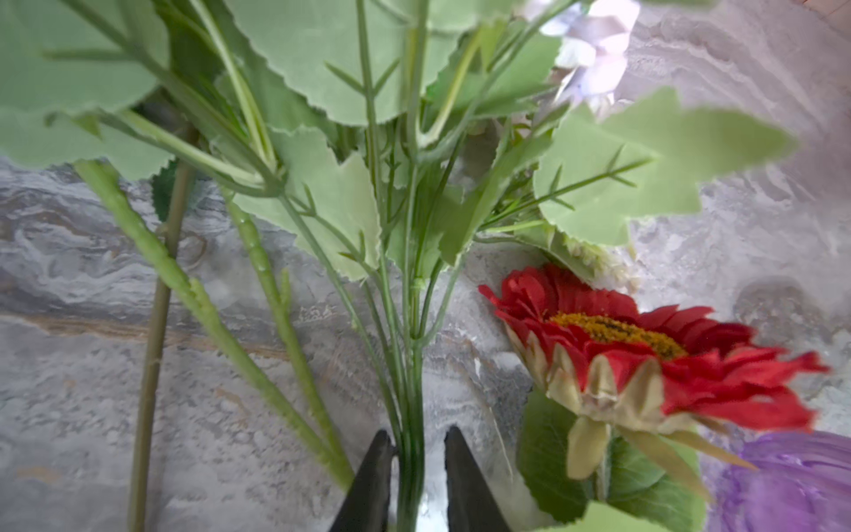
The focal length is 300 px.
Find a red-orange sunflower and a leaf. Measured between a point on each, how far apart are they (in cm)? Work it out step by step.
Red-orange sunflower: at (663, 370), depth ≈ 7.8 cm
Leaf: at (698, 145), depth ≈ 8.1 cm
Offset across the image ≈ 5.8 cm
Depth offset = 8.1 - 7.8 = 0.3 cm
Distance = √(offset across the image² + depth offset²) = √(5.8² + 0.3²) = 5.8 cm
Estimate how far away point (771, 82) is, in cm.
26.1
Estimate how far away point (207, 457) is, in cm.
10.0
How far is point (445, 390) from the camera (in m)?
0.126
